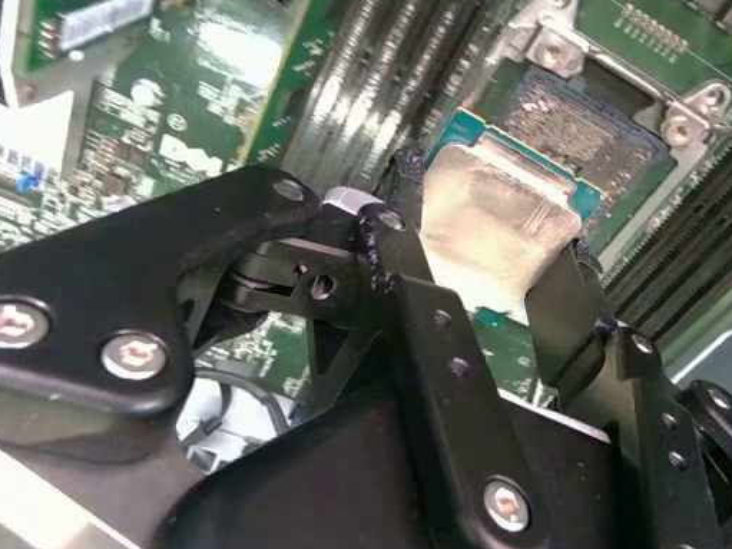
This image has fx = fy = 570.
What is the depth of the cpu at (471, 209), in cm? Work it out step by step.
Physical span ≈ 4.1 cm
Edges: (423, 180), (552, 260)
Span in pixels = √((552 - 423)² + (260 - 180)²) = 152 px
Depth = focal length × physical span / span in pixels = 570 × 4.1 / 152 = 15.4 cm
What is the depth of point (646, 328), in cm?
21.7
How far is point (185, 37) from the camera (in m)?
0.161
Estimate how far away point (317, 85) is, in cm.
16.5
